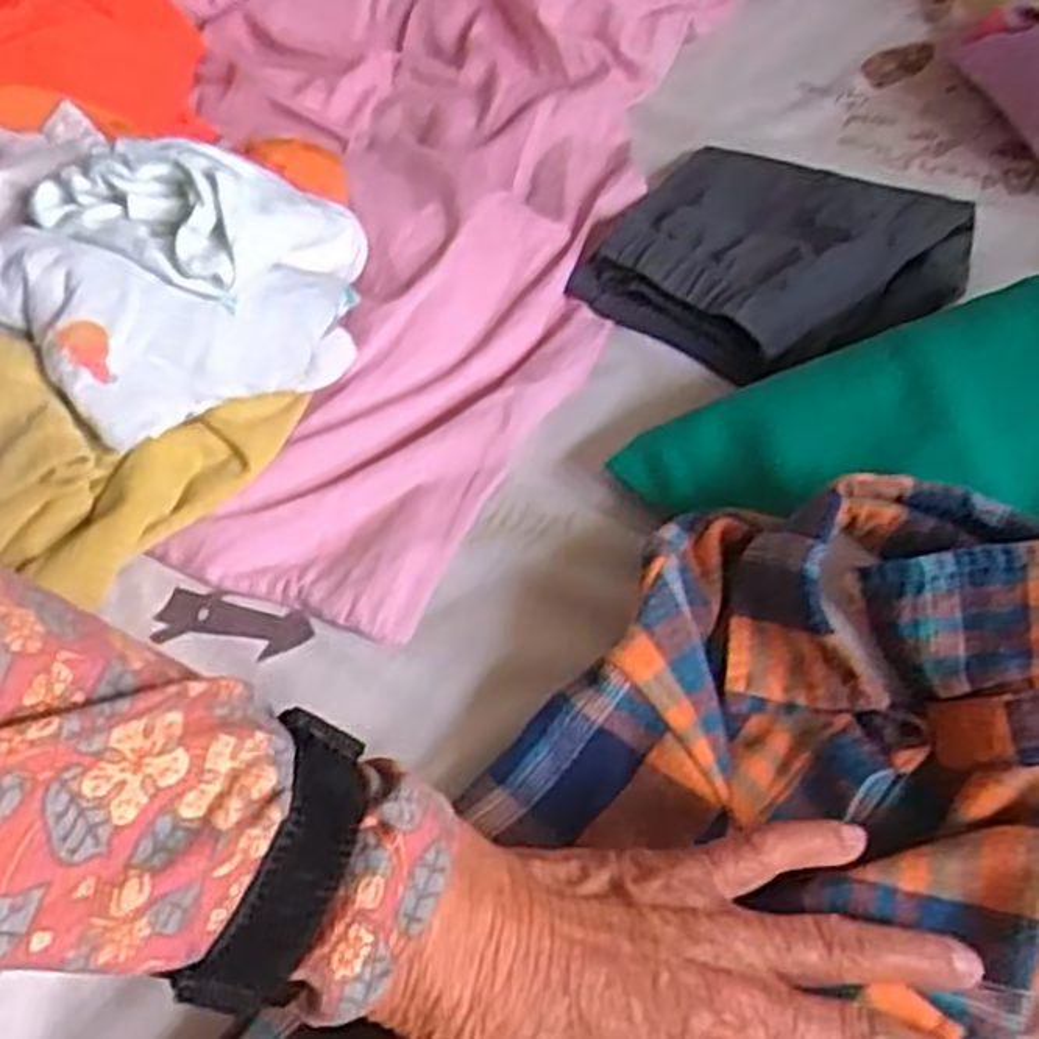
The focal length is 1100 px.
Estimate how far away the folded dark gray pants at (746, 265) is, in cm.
59.4
